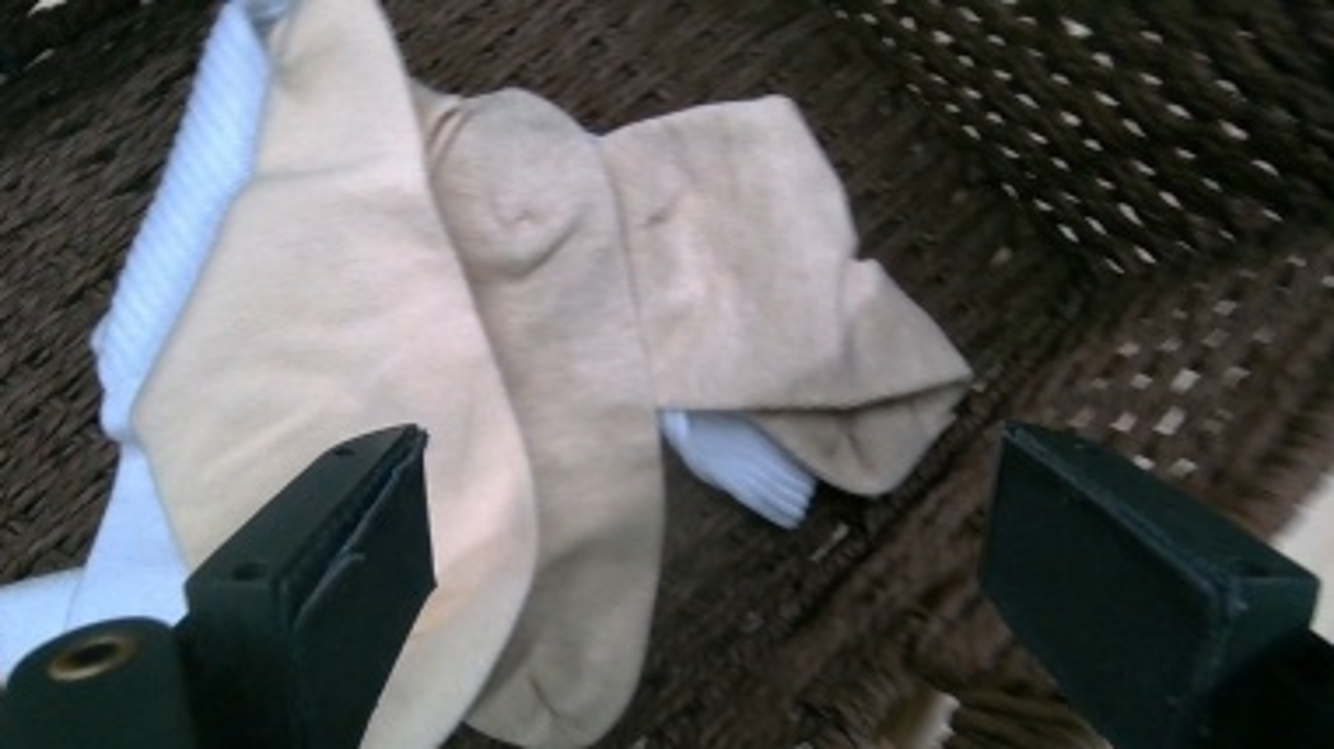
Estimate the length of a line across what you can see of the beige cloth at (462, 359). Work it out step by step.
Real span ≈ 18.0 cm
Endpoints: (190, 555), (796, 120)
Span in pixels = sqrt((796 - 190)^2 + (555 - 120)^2) = 746 px
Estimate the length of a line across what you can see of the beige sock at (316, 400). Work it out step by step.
Real span ≈ 7.7 cm
Endpoints: (149, 454), (489, 345)
Span in pixels = sqrt((489 - 149)^2 + (454 - 345)^2) = 357 px
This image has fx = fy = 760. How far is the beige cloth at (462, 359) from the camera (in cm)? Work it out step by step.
Depth = focal length * real span / span in pixels = 760 * 18.0 / 746 = 18.3 cm
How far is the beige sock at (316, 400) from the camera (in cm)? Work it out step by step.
Depth = focal length * real span / span in pixels = 760 * 7.7 / 357 = 16.4 cm
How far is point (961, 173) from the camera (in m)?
0.243
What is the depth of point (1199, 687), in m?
0.065
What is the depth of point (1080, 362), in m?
0.203
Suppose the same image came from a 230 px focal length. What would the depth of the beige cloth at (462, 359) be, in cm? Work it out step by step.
Depth = focal length * real span / span in pixels = 230 * 18.0 / 746 = 5.5 cm
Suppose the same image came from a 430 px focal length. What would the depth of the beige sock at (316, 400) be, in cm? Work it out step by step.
Depth = focal length * real span / span in pixels = 430 * 7.7 / 357 = 9.3 cm
